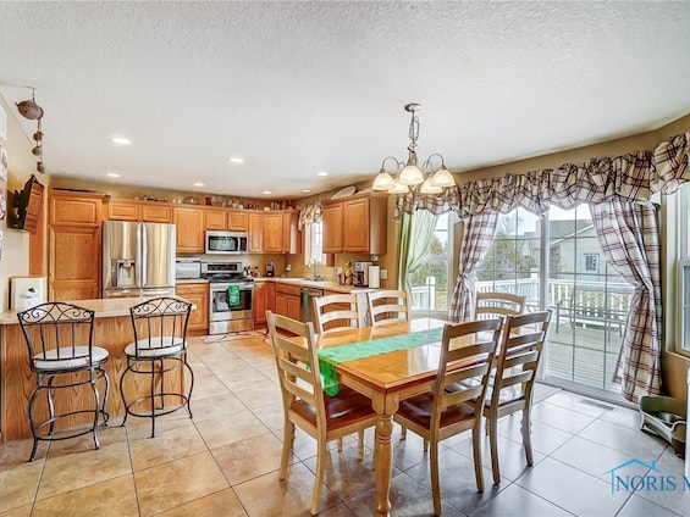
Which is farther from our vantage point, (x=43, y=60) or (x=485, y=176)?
(x=485, y=176)

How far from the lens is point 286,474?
220cm

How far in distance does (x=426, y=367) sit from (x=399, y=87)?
5.64ft

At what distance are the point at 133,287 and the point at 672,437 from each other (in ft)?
19.7

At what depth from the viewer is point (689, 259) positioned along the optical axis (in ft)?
9.45

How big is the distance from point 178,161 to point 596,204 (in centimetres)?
441

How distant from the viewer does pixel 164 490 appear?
2.09 m

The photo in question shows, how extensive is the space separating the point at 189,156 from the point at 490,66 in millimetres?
3254

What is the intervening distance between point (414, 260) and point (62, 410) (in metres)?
3.78

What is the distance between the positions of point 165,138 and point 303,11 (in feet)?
7.73

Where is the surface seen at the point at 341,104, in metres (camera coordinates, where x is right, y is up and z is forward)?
(-0.02, 1.10, 2.58)

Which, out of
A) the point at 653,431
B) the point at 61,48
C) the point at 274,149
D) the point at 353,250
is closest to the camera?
the point at 61,48

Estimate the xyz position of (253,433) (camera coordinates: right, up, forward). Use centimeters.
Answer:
(-70, -133, 276)

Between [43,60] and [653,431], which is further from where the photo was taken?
[653,431]

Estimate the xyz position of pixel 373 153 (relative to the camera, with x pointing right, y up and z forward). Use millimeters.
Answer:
(298, 1114, 3803)

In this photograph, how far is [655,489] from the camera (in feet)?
6.94

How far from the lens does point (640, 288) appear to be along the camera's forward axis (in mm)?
3070

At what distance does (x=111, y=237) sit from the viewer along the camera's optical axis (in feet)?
16.8

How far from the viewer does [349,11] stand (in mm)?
1594

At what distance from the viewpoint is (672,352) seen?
293cm

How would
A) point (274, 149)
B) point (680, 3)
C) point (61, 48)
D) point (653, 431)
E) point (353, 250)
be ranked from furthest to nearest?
point (353, 250) > point (274, 149) > point (653, 431) > point (61, 48) > point (680, 3)

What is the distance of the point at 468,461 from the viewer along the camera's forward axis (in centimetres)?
239

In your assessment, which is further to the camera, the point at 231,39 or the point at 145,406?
the point at 145,406
